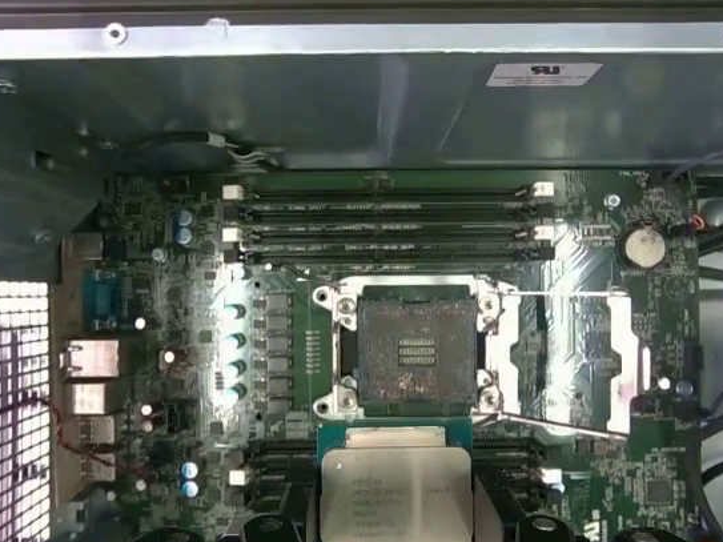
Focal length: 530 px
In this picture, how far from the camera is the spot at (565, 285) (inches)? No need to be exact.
Maybe 10 inches.
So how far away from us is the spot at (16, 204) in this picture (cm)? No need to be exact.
Estimated at 18 centimetres.
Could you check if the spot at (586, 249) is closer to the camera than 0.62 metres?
yes
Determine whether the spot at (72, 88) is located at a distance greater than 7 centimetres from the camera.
yes
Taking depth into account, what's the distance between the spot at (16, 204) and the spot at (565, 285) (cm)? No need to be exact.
~24 centimetres
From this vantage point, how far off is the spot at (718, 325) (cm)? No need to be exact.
28 centimetres from the camera.
